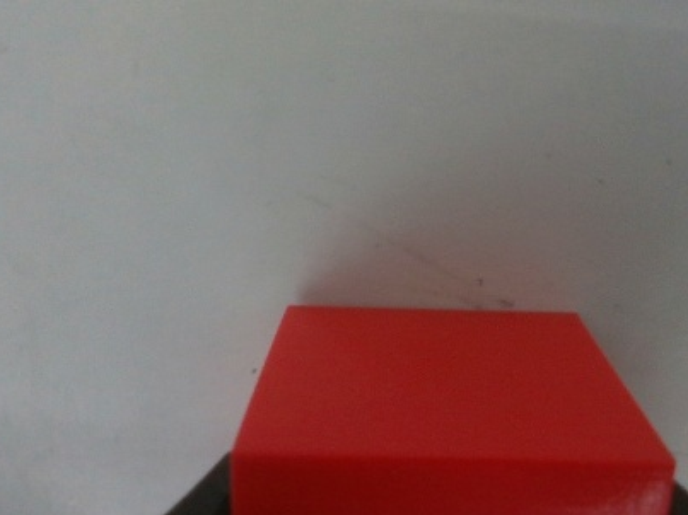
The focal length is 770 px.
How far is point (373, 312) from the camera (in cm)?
13.8
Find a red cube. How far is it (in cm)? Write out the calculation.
Pixel: (451, 461)
Edges: (231, 460), (673, 460)
Apparent span = 673 - 231 = 442 px
Real span ≈ 5.3 cm
Distance = focal length · real span / apparent span = 770 · 5.3 / 442 = 9.2 cm
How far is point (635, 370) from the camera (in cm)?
14.2
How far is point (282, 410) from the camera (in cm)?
10.0
